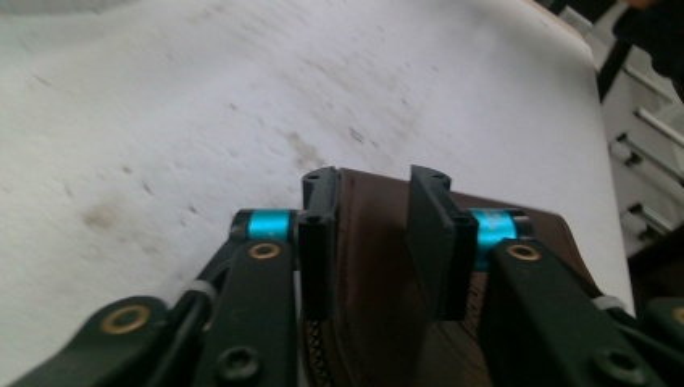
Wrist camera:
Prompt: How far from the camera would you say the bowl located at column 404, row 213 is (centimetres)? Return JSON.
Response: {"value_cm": null}

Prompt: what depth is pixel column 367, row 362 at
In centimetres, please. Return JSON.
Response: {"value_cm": 9.1}

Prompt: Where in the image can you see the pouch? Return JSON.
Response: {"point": [375, 273]}

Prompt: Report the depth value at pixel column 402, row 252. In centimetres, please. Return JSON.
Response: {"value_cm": 12.0}

